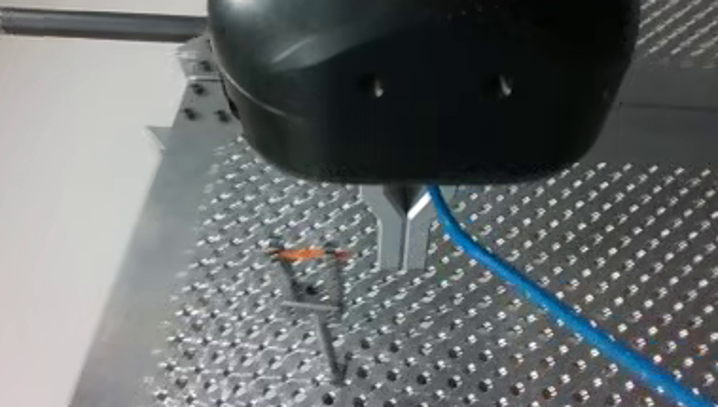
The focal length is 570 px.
Along the camera's viewing axis, pixel 713,239 is 0.423 metres out.
Pixel 478,394 appears at a camera distance of 0.369 metres.
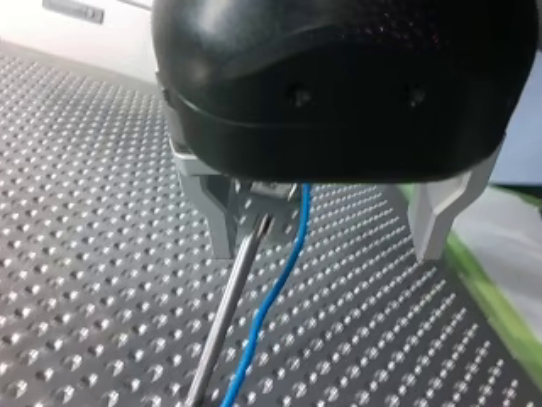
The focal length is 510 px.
Along the camera's viewing axis, pixel 90,314 is 0.288 metres out.
Pixel 94,105 appears at a camera distance of 0.577 metres.
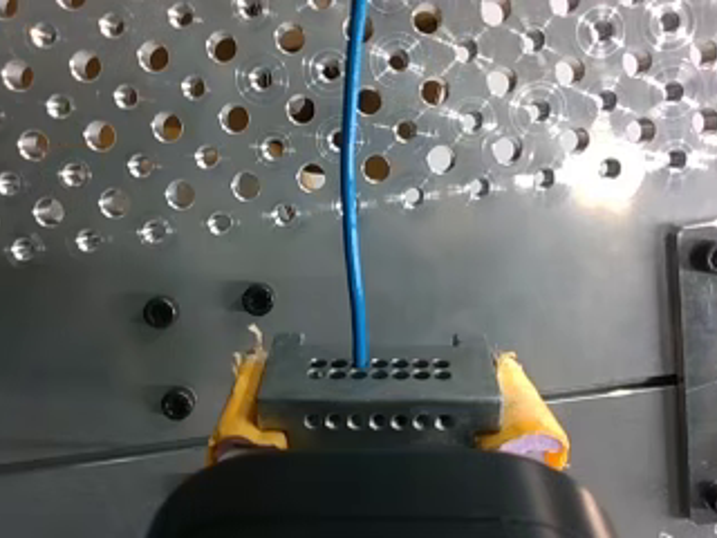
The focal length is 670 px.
Along the camera's viewing axis, pixel 415,498 is 0.075 metres out.
Pixel 263,23 appears at a camera distance of 0.199 metres.
